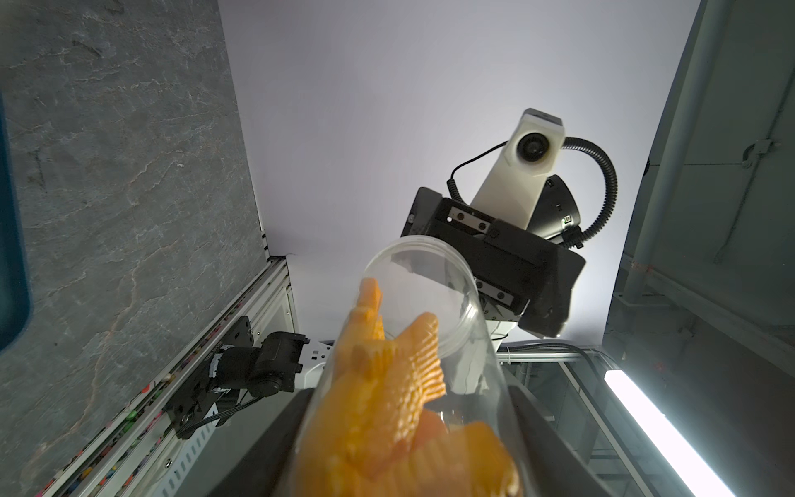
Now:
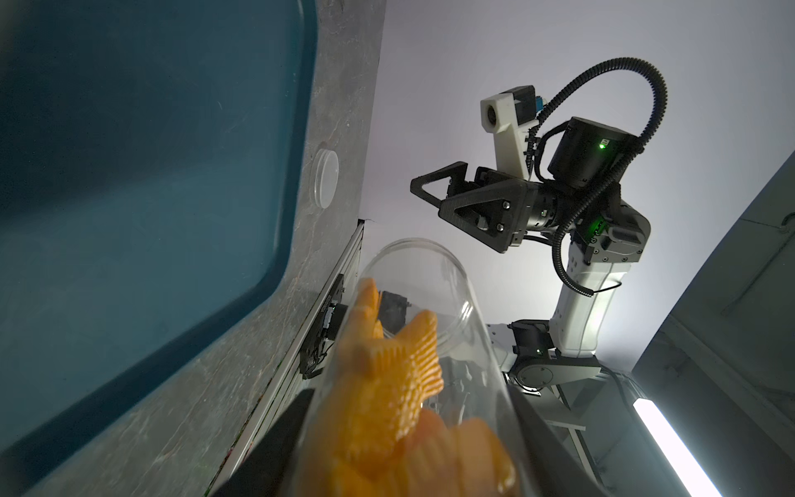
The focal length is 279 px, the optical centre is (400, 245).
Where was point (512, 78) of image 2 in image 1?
[377, 85]
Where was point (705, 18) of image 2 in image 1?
out of view
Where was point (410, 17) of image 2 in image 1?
[262, 53]
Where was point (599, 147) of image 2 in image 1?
moved
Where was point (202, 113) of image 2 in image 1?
out of view
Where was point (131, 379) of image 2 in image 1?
out of view
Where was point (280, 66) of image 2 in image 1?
out of view
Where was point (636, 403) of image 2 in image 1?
[606, 376]
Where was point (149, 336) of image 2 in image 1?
out of view
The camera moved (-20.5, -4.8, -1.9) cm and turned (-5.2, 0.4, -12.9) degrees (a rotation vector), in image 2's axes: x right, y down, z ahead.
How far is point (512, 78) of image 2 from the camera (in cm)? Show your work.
Same point in image 1: (377, 85)
Lens distortion: small, but non-square pixels can throw off triangulation
Depth by eye ≈ 57.1 cm
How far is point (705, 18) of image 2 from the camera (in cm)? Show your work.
Same point in image 1: out of view, so can't triangulate
Depth by eye ≈ 50.8 cm
